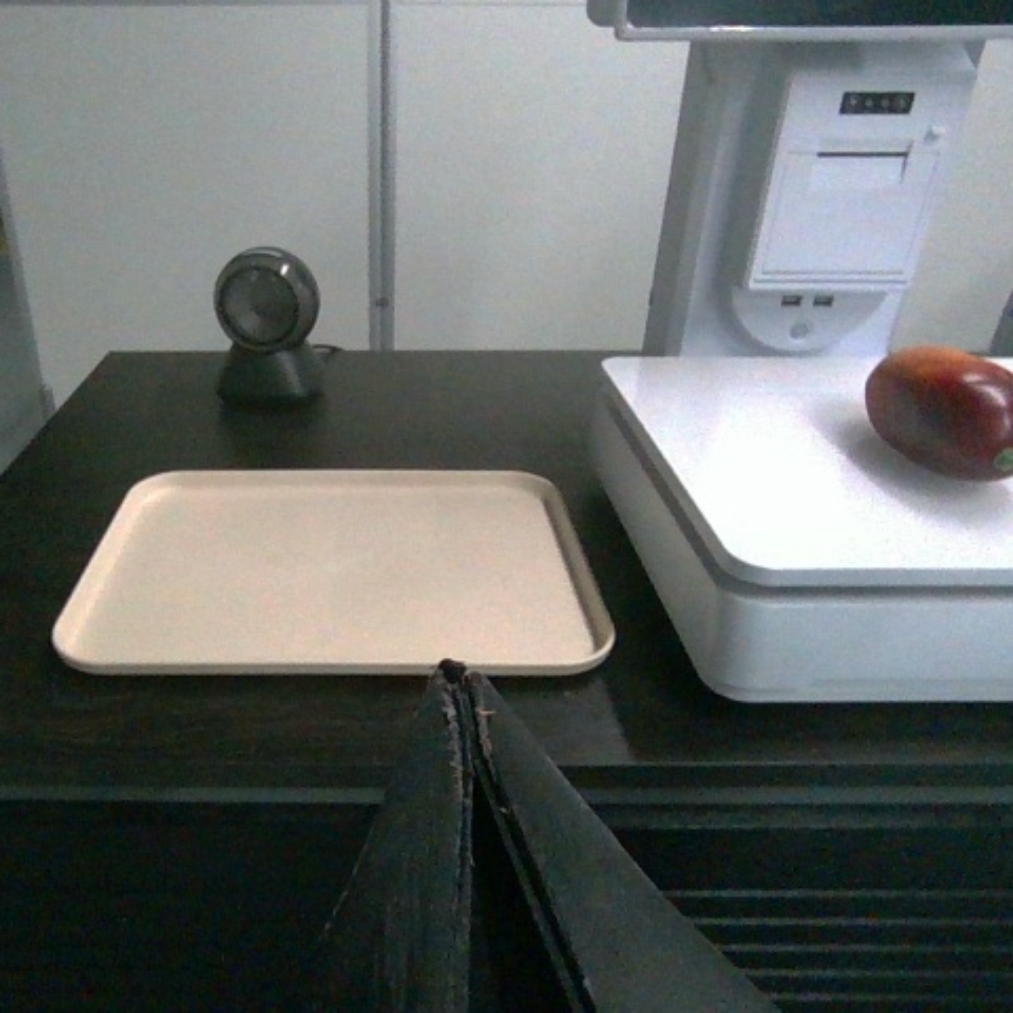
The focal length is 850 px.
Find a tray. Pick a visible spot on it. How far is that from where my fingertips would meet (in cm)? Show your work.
Where the fingertips would meet: pixel (455, 718), depth ≈ 10.0 cm
Tray: pixel (220, 570), depth ≈ 52.3 cm
Forward = object depth - fingertip depth = 52.3 - 10.0 = 42.3 cm
Right of the fingertips ≈ -10.7 cm
Down from the fingertips ≈ 0.5 cm
Distance = √(forward² + right² + down²) = √(42.3² + (-10.7)² + 0.5²) = 43.6 cm
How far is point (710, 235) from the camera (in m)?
0.641
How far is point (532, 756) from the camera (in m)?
0.082
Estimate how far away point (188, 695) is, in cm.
42.6
